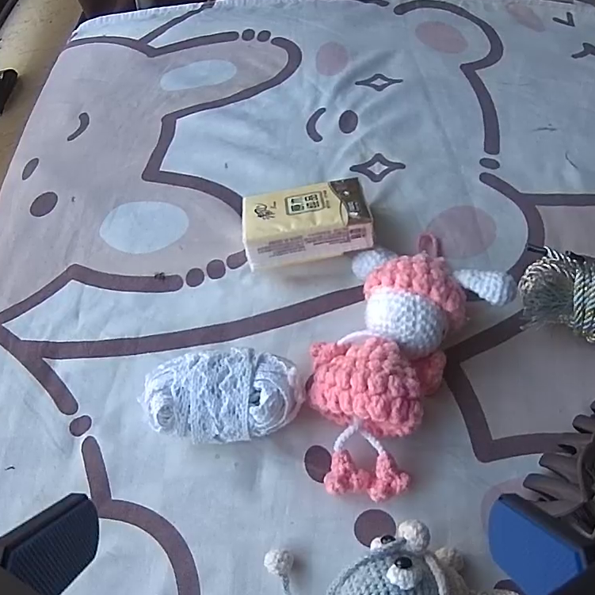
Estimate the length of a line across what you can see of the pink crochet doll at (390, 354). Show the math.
True size ≈ 12.2 cm
Opposite edges: (330, 464), (443, 258)
Size in the image = sqrt((443 - 330)^2 + (464 - 258)^2) = 235 px
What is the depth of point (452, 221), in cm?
36.6
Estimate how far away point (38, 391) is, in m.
0.35
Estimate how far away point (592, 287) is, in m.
0.30
